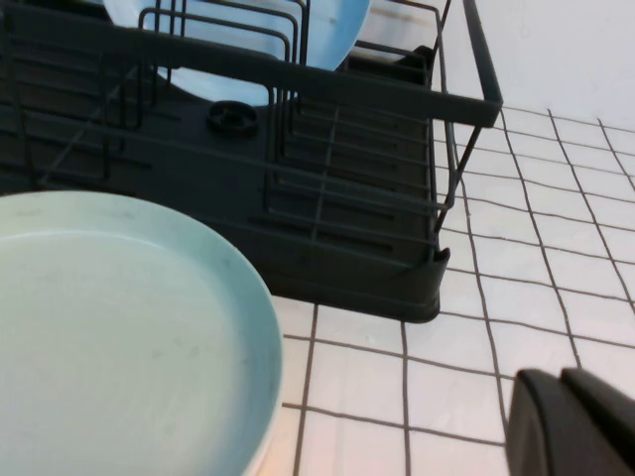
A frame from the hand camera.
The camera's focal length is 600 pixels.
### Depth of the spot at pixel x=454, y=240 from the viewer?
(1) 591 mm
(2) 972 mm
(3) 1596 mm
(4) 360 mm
(4) 360 mm

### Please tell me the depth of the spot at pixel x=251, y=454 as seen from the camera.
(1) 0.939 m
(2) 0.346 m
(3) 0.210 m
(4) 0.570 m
(3) 0.210 m

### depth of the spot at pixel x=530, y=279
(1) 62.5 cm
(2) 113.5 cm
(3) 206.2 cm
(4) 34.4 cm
(4) 34.4 cm

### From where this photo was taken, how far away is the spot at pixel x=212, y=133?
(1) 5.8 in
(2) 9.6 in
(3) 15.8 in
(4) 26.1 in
(3) 15.8 in

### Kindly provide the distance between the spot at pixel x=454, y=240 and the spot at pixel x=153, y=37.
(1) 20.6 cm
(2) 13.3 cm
(1) 20.6 cm

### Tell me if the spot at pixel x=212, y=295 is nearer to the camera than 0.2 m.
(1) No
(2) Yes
(1) No

